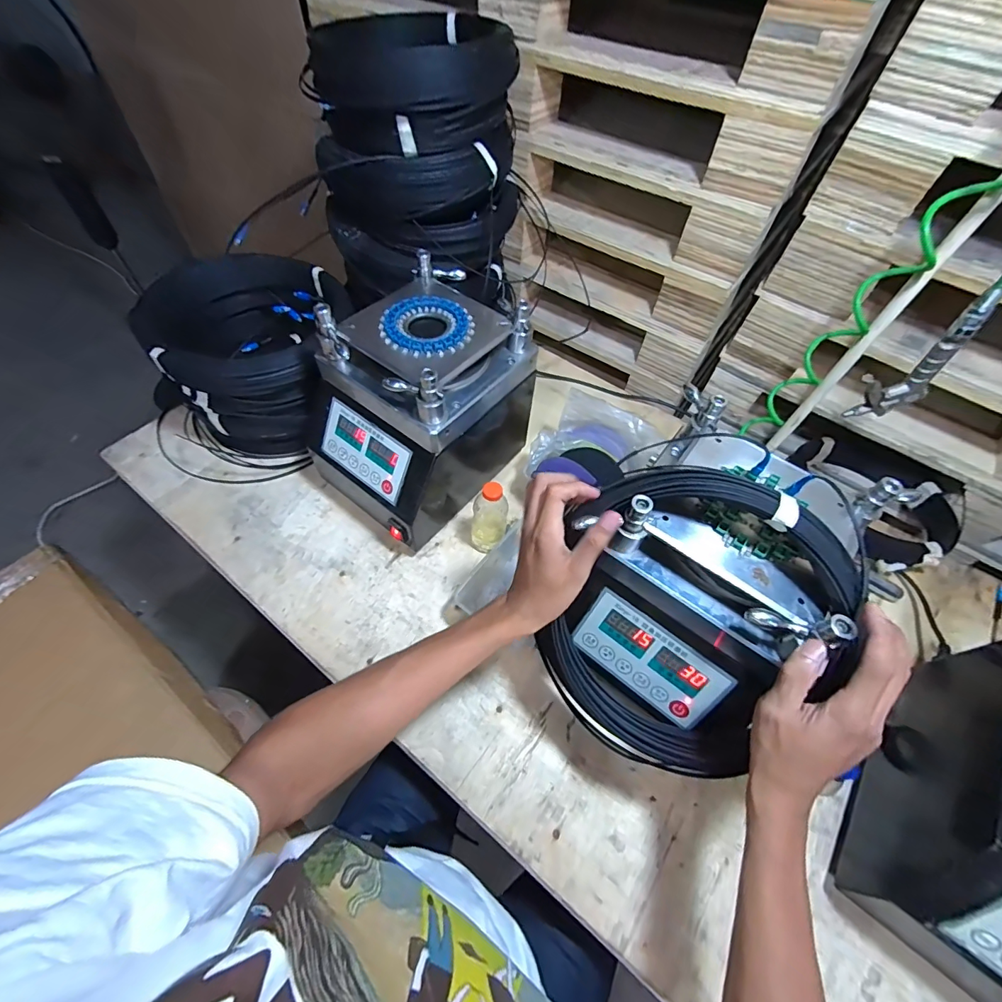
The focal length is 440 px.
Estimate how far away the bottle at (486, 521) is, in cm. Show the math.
Opposite edges: (495, 481), (484, 553)
Actual span ≈ 10.6 cm
Span in pixels = √((495 − 484)² + (553 − 481)²) = 73 px
Depth = focal length × actual span ÷ span in pixels = 440 × 10.6 ÷ 73 = 63.9 cm
